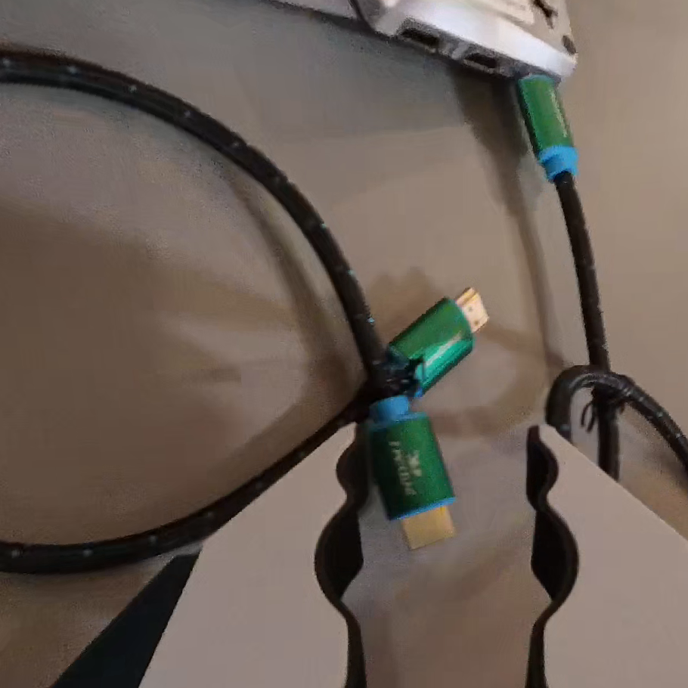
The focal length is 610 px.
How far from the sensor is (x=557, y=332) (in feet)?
0.707

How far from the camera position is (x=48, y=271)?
0.573ft

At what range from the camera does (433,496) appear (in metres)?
0.157

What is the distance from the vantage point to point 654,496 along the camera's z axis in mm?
204

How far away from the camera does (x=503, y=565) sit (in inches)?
7.03
